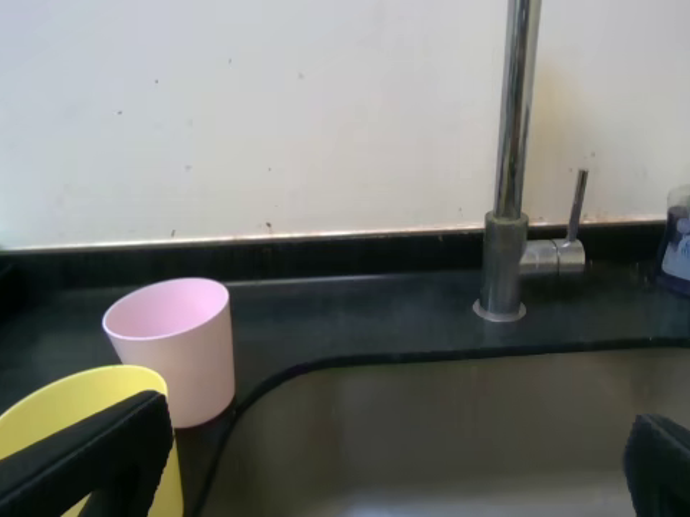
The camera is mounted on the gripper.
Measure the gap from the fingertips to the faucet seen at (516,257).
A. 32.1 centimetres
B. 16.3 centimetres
A.
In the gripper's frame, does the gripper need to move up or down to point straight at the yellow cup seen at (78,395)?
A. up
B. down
B.
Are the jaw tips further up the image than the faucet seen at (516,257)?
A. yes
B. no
B.
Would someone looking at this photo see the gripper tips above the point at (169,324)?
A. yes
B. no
B.
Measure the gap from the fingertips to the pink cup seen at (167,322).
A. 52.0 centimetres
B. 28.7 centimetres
B.
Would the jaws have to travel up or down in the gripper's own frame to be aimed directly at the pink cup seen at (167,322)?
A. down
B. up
A.
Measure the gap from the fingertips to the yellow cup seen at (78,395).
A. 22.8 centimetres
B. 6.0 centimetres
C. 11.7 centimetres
A.
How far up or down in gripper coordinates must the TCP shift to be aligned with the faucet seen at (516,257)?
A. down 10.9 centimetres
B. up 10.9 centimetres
A.
